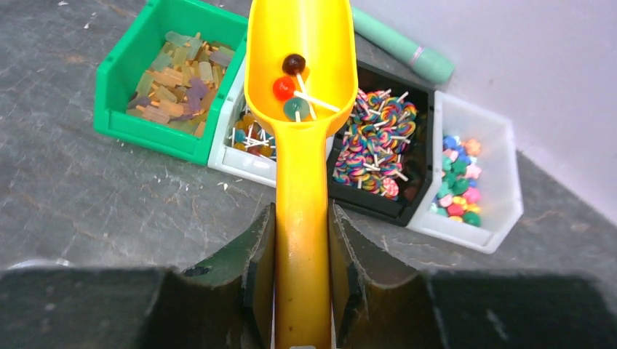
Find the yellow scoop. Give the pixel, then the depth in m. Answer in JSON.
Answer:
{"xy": [302, 190], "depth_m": 0.131}

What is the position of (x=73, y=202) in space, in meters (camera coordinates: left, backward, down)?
(0.238, -0.317, 0.027)

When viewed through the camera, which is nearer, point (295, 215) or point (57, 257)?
point (295, 215)

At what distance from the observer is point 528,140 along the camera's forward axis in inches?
20.81

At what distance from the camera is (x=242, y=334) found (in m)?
0.064

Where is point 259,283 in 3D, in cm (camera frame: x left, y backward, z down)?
(1.2, -7.8, 2.7)

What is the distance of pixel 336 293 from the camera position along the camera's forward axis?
97mm

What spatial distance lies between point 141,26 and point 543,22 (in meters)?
0.503

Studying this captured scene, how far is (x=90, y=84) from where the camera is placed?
1.228ft

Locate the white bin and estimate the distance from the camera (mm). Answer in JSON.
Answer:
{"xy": [226, 155], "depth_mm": 336}

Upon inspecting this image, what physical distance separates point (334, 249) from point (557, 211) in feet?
1.794

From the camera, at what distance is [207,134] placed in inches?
12.79

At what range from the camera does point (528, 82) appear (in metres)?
0.473

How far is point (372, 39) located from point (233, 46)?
248 mm

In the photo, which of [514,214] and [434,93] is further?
[434,93]

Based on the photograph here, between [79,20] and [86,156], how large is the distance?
20.3 cm

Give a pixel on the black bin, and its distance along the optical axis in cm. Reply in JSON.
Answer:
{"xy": [364, 208], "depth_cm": 36.7}

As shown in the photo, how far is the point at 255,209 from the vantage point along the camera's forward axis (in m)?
0.364

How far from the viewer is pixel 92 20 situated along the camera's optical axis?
0.412m

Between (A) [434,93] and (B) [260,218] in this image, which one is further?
(A) [434,93]
